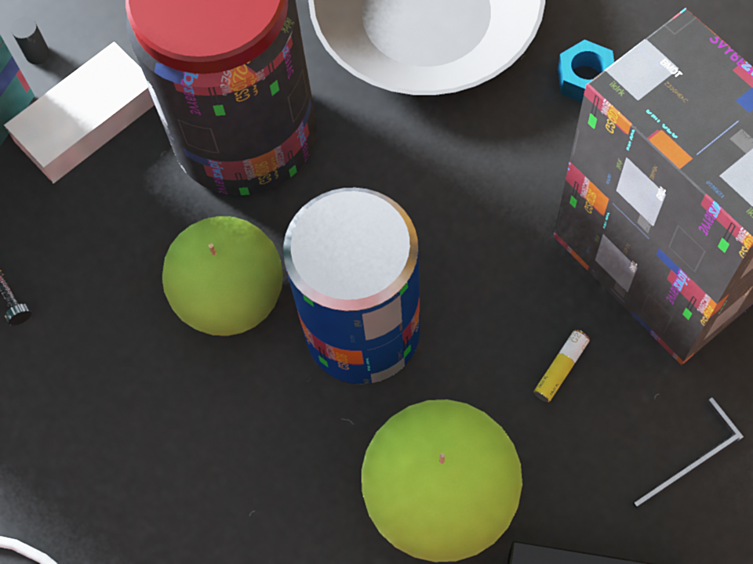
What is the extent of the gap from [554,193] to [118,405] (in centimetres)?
28.5

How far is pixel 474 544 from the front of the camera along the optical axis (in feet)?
1.993

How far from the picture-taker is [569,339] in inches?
27.31

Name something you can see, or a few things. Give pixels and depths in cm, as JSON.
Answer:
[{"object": "hex key", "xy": [698, 460], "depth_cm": 66.8}, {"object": "block", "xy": [81, 113], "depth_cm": 75.0}]

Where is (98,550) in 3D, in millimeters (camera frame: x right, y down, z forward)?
(-151, 146, 666)

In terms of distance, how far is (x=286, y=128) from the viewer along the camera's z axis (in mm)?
695

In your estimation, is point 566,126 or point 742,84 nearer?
point 742,84

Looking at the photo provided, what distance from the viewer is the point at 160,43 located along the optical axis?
61.5 cm

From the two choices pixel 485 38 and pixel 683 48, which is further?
pixel 485 38

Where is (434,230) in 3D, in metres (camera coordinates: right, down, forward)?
(0.035, -0.031, 0.732)

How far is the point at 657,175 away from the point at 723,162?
3.2 centimetres

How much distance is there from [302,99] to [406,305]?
150 mm

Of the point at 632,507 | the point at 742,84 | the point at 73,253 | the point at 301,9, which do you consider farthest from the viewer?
the point at 301,9

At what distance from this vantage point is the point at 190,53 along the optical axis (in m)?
0.612

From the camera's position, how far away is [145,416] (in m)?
0.695

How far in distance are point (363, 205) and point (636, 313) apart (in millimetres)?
189

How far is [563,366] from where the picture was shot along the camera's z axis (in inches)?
26.98

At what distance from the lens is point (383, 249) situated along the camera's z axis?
23.42 inches
